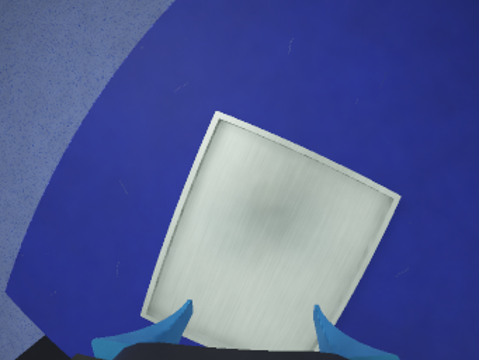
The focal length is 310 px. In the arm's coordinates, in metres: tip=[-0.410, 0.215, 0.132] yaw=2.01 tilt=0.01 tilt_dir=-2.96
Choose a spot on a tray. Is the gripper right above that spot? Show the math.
Tray: at (264, 241)
Going straight down, the gripper lands at: (259, 264)
Offset right in the picture ≈ 0.003 m
Offset up in the picture ≈ 0.018 m
Picture right, in the arm's axes = (cos(yaw), sin(yaw)) = (cos(2.01), sin(2.01)) = (-0.425, 0.905)
Picture up, in the arm's axes = (-sin(yaw), cos(yaw)) = (-0.905, -0.425)
Move = offset right × picture right + offset up × picture up = 0.003 × (-0.425, 0.905) + 0.018 × (-0.905, -0.425) = (-0.018, -0.005) m
New position = tip + move = (-0.410, 0.215) + (-0.018, -0.005) = (-0.428, 0.210) m
Distance to move = √((-0.018)² + (-0.005)²) = 0.019 m
Lined up (within 0.02 m)? 0.019 < 0.02, so yes
